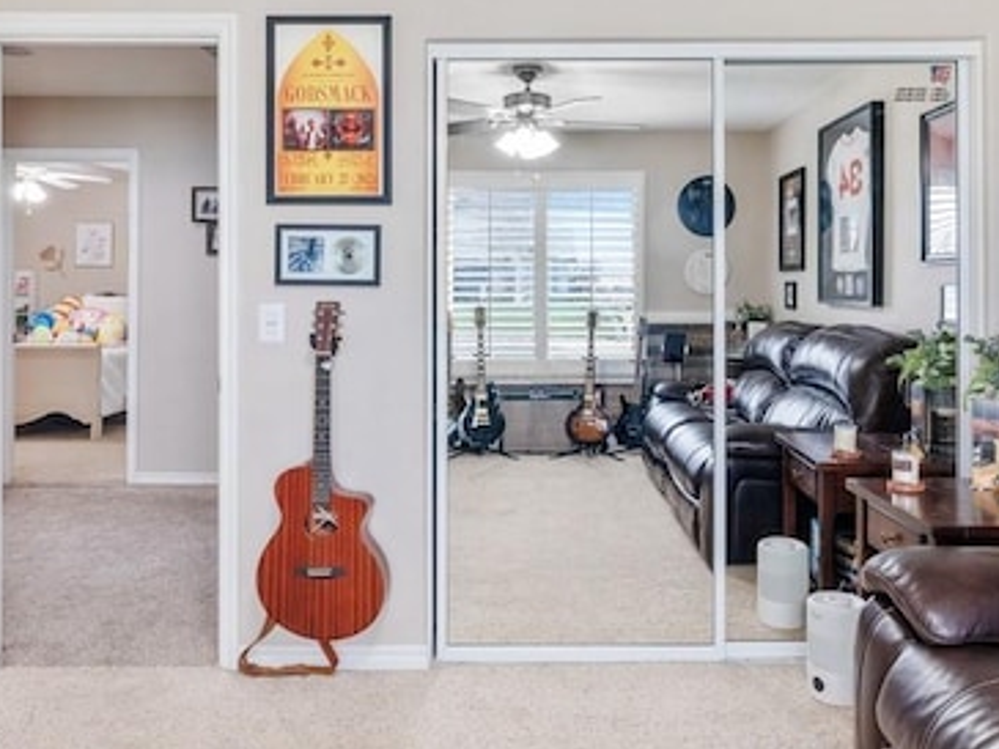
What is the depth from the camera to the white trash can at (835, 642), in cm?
252.1
